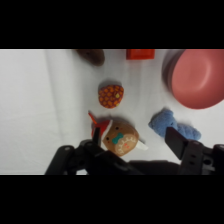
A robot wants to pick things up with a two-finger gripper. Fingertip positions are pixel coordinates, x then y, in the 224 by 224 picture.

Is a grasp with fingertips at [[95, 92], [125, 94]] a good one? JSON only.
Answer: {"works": true}

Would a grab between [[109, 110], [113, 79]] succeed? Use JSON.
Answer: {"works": true}

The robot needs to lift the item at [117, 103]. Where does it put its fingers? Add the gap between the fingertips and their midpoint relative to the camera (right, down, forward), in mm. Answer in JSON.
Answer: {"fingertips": [[95, 99], [126, 91]], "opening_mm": 90, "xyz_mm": [-4, -51, 337]}

